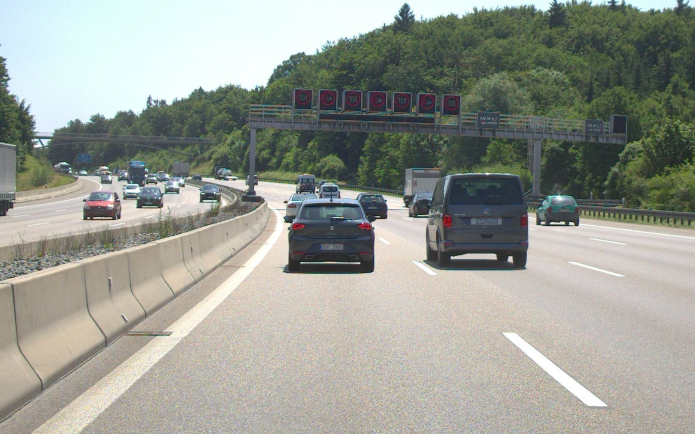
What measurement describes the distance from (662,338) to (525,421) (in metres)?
6.32

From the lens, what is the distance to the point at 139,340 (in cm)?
1573

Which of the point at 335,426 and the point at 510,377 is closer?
the point at 335,426

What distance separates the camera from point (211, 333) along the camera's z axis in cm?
1654

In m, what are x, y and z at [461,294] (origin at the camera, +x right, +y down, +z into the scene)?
(1.72, 1.15, 23.13)

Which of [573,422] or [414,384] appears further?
[414,384]

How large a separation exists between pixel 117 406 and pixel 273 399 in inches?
45.9

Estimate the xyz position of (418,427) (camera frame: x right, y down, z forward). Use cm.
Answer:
(46, 137, 1007)

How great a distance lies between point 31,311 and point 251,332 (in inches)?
201

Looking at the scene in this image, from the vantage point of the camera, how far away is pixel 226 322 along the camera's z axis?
1795cm

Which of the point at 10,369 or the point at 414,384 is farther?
the point at 414,384

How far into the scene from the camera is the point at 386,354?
14.5 meters

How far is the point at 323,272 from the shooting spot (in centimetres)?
2848

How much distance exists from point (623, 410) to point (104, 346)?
17.8 feet

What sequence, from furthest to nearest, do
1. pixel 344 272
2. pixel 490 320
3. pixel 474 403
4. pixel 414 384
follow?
pixel 344 272
pixel 490 320
pixel 414 384
pixel 474 403

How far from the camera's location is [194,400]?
11287mm

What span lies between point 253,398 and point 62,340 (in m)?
2.24

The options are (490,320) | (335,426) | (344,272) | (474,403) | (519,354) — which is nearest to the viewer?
(335,426)

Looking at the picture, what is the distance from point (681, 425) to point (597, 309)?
10274 mm

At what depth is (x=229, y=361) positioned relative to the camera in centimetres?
1382

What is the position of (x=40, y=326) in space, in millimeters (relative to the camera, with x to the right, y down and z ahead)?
(-2399, 849, 12048)

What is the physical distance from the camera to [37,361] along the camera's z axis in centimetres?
1152

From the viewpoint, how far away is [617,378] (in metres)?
12.7
